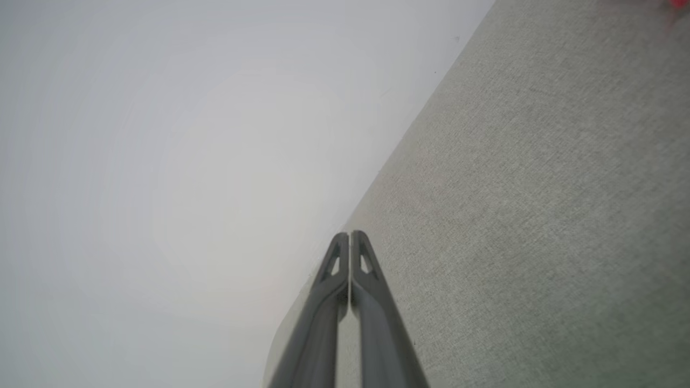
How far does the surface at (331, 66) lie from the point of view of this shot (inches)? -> 20.3 in
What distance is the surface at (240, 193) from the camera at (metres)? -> 0.580 m
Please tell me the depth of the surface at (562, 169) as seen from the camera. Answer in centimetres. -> 16.0 cm
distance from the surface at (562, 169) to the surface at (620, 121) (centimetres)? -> 3.6 cm
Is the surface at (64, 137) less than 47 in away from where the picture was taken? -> yes
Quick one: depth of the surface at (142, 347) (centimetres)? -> 78.4 cm
